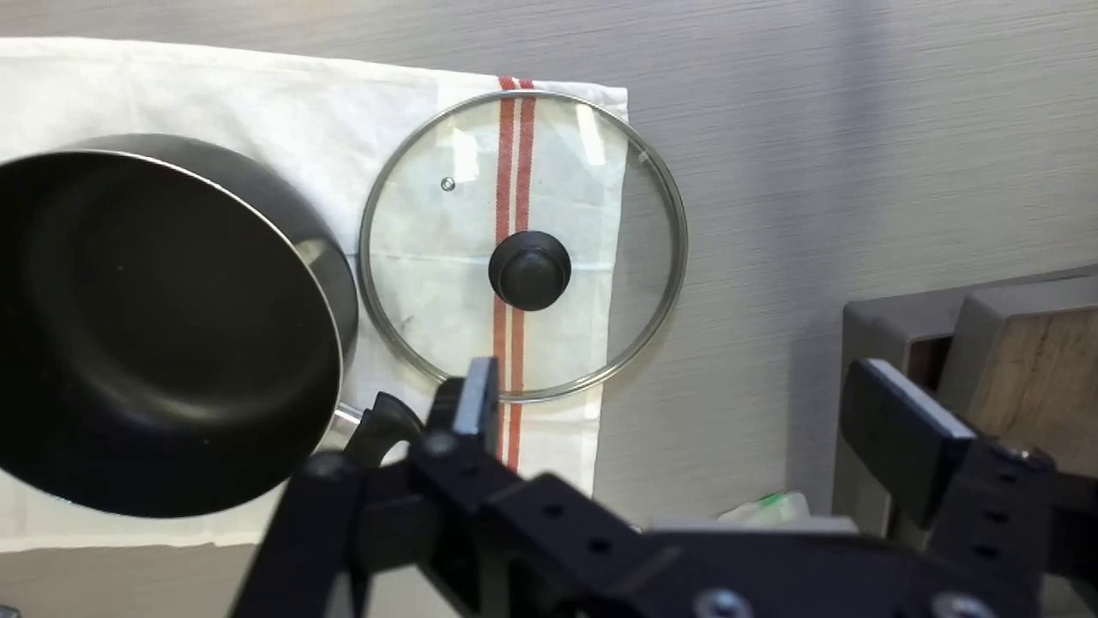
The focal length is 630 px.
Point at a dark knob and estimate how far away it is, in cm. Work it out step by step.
Location: (532, 263)
Edge pixels: (501, 298), (558, 241)
Size in pixels = √((558 − 501)² + (298 − 241)²) = 81 px
Actual size ≈ 5.6 cm
Distance from the camera = focal length × actual size / size in pixels = 630 × 5.6 / 81 = 43.6 cm
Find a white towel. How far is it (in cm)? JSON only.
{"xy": [318, 114], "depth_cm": 43.2}
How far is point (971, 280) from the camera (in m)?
0.517
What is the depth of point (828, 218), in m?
0.488
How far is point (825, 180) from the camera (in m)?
0.477
